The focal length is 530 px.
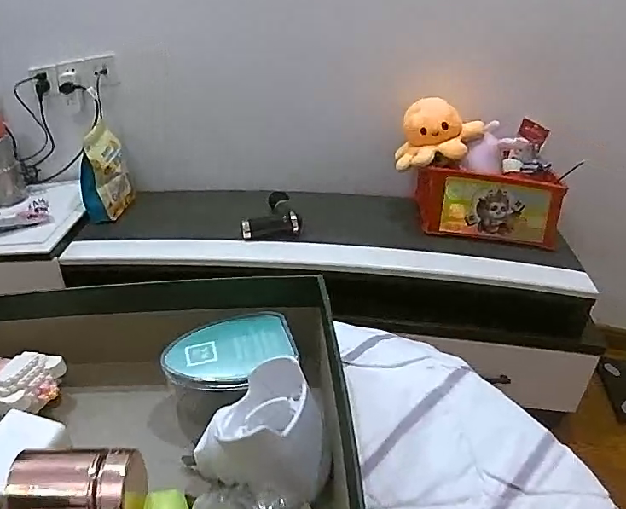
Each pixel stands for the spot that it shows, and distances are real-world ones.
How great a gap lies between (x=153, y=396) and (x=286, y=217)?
2.814ft

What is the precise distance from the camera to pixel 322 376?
0.873ft

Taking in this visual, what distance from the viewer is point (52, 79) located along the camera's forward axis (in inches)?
47.60

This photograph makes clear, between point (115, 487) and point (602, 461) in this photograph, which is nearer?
point (115, 487)

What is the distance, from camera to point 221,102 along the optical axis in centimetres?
125.3

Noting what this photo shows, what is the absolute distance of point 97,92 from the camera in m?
1.235

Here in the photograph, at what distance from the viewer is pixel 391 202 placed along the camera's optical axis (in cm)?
130.3

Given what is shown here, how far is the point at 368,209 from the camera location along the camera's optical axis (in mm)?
1257

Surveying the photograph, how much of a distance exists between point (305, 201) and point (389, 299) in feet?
1.141

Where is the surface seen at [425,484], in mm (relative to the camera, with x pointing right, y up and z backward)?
(58, -105, -232)

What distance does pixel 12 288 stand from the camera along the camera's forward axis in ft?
3.534

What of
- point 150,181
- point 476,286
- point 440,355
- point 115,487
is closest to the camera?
point 115,487

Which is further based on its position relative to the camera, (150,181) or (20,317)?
(150,181)

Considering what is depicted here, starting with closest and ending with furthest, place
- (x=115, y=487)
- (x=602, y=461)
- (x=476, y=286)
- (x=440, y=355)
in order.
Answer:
(x=115, y=487)
(x=440, y=355)
(x=476, y=286)
(x=602, y=461)

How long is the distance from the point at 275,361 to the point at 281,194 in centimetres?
104.8

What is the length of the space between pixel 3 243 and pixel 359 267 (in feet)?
2.582

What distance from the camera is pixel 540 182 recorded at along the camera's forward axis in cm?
108.5

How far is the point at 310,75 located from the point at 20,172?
0.787 metres

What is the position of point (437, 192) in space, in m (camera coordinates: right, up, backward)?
(0.268, 0.141, -1.112)

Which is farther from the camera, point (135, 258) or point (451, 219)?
point (451, 219)

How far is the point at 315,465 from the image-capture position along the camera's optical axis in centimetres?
20.8

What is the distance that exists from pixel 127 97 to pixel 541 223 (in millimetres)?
1020

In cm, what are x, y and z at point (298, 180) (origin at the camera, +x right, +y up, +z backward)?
(-3.0, 18.9, -134.4)
